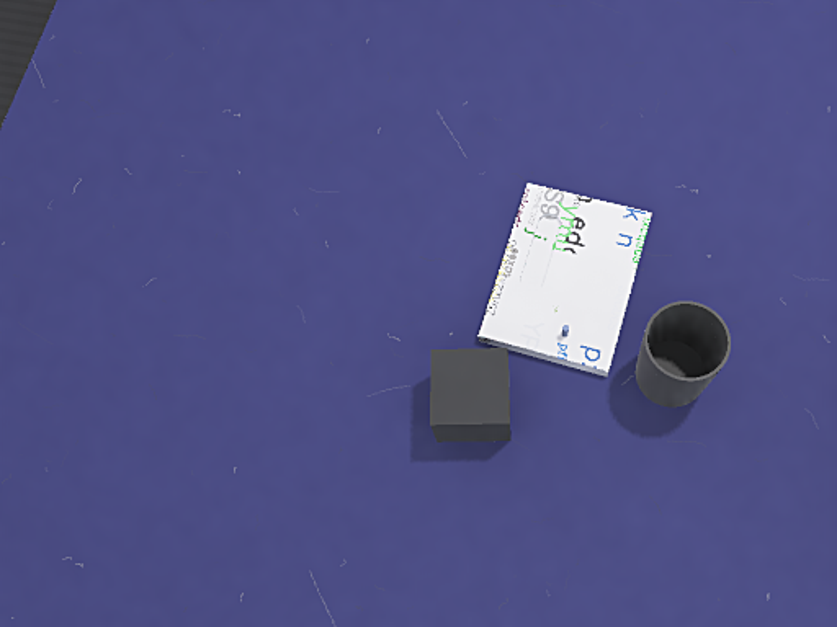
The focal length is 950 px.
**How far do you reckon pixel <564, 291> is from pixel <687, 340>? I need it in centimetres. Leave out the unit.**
8.3

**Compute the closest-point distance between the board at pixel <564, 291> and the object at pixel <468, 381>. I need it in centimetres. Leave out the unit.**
1.3

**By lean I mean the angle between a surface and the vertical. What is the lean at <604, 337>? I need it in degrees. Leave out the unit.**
90

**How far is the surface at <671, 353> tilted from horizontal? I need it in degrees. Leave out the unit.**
0

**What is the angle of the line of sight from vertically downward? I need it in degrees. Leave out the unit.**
21

